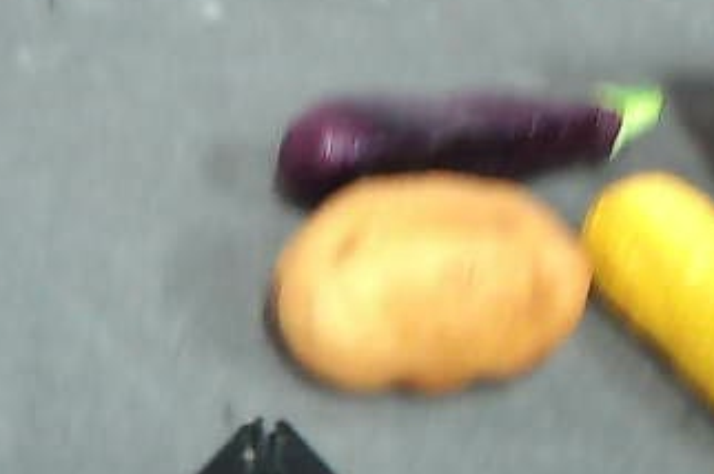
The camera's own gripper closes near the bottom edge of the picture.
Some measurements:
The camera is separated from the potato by 27.3cm.
